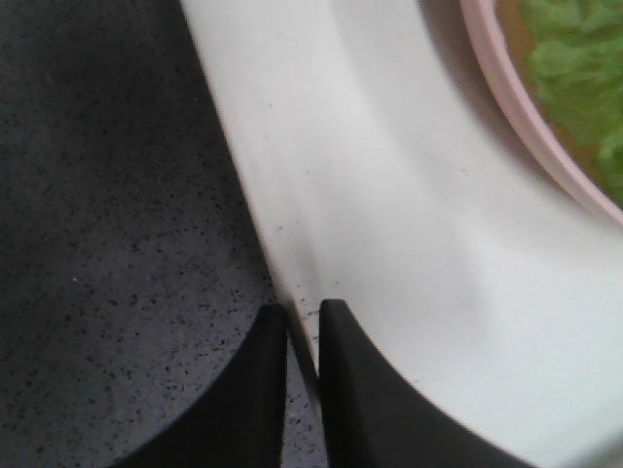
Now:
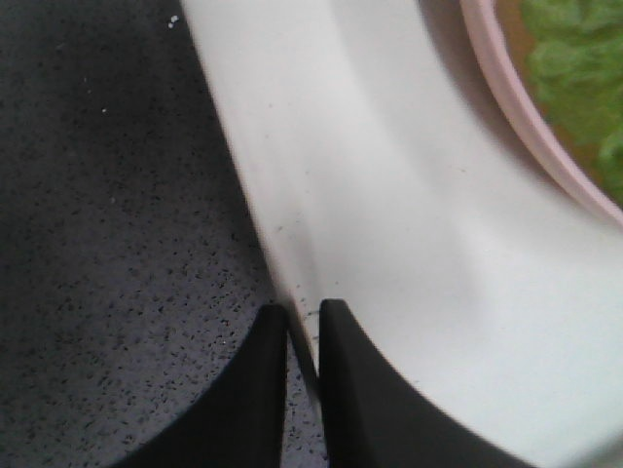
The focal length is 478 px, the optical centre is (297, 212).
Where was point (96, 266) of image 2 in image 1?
[42, 86]
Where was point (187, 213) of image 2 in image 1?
[130, 46]
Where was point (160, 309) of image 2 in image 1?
[103, 130]
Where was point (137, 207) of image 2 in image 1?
[82, 37]
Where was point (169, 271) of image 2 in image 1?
[113, 97]
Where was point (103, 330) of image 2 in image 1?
[48, 143]
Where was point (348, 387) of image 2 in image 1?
on the gripper
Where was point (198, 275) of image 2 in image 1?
[140, 102]
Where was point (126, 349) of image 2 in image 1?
[69, 162]
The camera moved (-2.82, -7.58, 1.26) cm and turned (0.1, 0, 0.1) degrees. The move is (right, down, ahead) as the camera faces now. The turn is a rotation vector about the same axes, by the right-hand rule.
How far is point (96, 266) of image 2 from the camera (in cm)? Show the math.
Same point in image 1: (42, 86)
Lens distortion: small
Without the rotation = (42, 86) rotated by (-0.1, 0, -0.1) degrees = (42, 87)
Parallax in y = 87 - 266 = -179 px
Pixels from centre = 87 - 212 = -125 px
Depth = (focal length · move down - pixels from centre · move ahead) / parallax = (478 · (-7.58) - (-125) · 1.26) / (-179) = (-3623.24 - (-157.5)) / (-179) = -3465.74 / (-179) = 19.4 cm
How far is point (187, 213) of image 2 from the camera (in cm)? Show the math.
Same point in image 1: (130, 46)
Lens distortion: small
Without the rotation = (130, 46) rotated by (-0.1, 0, -0.1) degrees = (130, 47)
Parallax in y = 47 - 213 = -166 px
Pixels from centre = 47 - 212 = -165 px
Depth = (focal length · move down - pixels from centre · move ahead) / parallax = (478 · (-7.58) - (-165) · 1.26) / (-166) = (-3623.24 - (-207.9)) / (-166) = -3415.34 / (-166) = 20.6 cm
